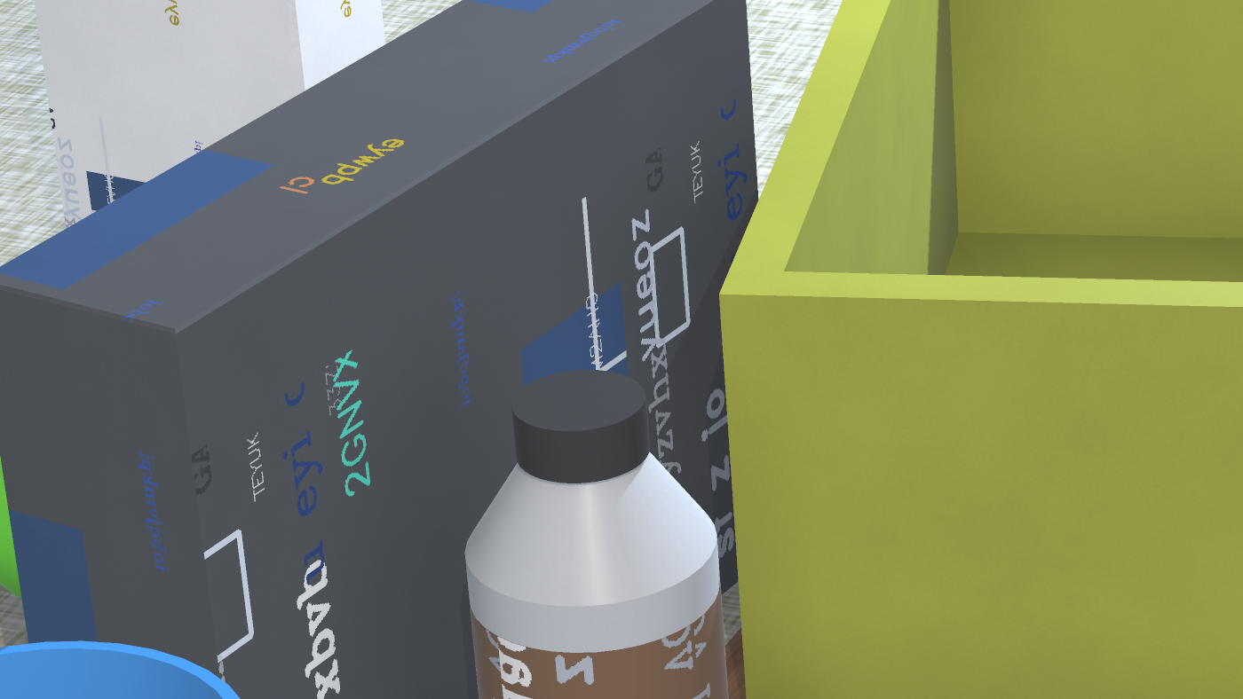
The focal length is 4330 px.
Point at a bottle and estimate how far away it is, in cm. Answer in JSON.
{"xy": [593, 558], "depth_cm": 95.2}
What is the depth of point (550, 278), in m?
1.024
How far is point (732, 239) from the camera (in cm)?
108.9
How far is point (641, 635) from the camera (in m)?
0.957
